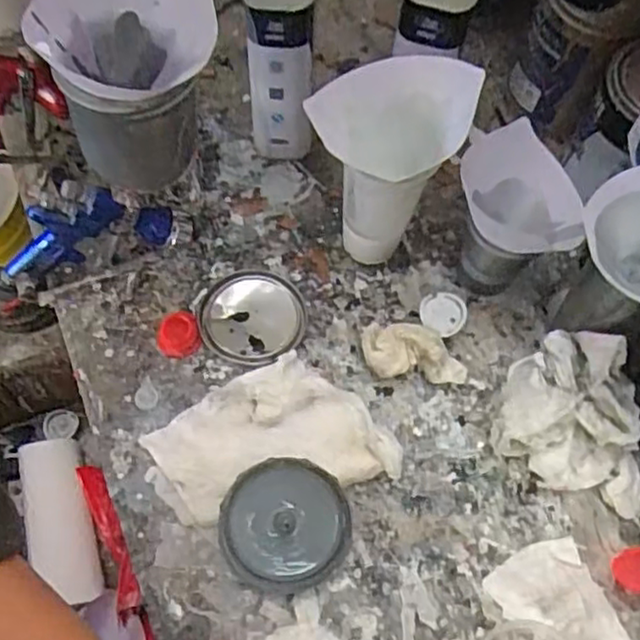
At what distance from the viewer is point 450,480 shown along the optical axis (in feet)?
1.904

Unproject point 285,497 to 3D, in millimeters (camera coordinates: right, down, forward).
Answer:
(-28, 142, 528)

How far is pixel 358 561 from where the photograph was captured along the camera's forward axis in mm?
538

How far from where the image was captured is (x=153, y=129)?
46.0 centimetres

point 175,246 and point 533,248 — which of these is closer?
point 533,248

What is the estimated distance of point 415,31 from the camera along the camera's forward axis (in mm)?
602

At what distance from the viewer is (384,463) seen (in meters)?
0.557

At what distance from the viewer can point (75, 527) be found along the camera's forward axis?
75.6 cm

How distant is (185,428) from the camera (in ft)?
1.911

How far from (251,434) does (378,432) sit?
107mm

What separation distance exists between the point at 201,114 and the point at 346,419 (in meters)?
0.407

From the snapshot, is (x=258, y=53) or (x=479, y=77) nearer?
(x=479, y=77)

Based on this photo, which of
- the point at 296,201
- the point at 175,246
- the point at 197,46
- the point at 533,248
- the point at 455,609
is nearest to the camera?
the point at 197,46

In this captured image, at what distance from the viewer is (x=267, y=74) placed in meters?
0.645

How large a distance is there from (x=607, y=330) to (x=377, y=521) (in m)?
0.244

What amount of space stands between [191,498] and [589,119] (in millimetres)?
505

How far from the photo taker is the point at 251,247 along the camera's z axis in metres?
0.687

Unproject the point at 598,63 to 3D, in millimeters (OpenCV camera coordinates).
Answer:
(256, -236, 674)

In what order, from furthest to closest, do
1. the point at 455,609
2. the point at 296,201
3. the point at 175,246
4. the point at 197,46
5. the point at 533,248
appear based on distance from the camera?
the point at 296,201, the point at 175,246, the point at 533,248, the point at 455,609, the point at 197,46

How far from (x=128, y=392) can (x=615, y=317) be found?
419 mm

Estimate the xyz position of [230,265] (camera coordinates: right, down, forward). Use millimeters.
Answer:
(-88, -53, 666)

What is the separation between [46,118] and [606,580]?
27.83 inches

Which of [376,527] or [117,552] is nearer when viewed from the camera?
[376,527]
